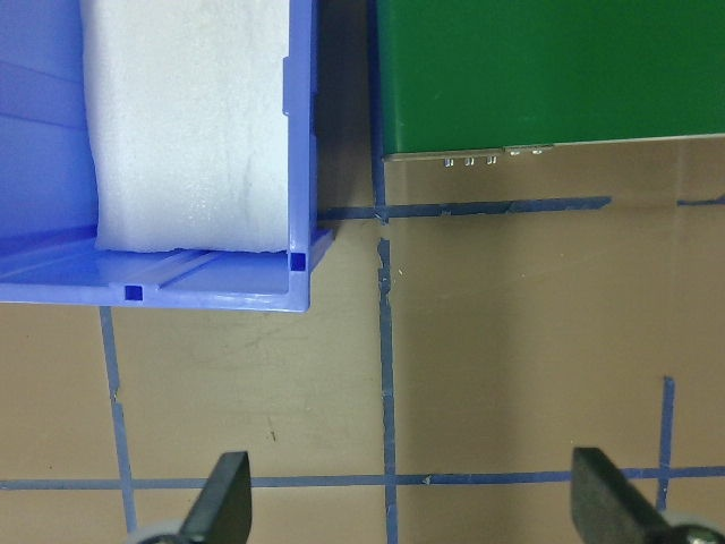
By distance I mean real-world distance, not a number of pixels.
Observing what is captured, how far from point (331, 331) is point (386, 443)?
11.3cm

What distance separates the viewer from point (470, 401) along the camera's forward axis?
1.492ft

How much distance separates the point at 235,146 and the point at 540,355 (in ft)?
0.984

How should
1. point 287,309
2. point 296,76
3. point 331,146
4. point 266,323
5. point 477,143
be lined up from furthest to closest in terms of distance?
point 266,323 > point 331,146 > point 477,143 > point 287,309 > point 296,76

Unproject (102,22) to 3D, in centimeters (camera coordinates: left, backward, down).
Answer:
(19.1, -38.0, -18.3)

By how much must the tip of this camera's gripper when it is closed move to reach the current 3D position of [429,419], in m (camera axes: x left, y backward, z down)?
(-0.044, -0.299, 0.070)

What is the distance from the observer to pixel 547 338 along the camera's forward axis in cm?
44.3

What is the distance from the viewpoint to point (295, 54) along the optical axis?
276 millimetres

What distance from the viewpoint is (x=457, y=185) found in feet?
1.384

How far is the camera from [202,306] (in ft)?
0.979

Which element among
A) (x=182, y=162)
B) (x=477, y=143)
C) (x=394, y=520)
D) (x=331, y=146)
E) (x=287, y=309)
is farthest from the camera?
(x=394, y=520)

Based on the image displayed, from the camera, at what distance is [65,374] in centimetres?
46.2

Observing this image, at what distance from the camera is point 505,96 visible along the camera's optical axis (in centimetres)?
33.9

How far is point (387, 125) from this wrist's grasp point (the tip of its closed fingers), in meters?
0.246

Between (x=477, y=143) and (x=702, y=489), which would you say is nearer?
(x=477, y=143)

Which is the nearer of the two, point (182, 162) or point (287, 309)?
point (287, 309)

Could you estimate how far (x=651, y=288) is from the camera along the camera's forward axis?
43.2cm

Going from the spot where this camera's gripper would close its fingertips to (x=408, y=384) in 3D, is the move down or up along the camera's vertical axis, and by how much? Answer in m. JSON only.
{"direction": "down", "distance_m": 0.038}

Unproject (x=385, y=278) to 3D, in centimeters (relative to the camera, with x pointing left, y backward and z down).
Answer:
(-1.7, -43.7, 0.3)

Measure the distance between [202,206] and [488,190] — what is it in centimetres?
22.5

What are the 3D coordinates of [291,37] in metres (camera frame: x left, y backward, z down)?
(0.039, -0.275, -0.124)

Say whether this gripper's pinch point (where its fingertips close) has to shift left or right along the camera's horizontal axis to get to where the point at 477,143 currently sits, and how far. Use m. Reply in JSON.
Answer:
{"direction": "right", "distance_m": 0.061}

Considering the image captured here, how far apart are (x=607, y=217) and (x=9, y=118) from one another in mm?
428

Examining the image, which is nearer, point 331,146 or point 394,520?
point 331,146

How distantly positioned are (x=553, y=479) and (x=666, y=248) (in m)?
0.221

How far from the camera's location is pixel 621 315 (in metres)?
0.437

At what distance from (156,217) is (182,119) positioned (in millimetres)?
76
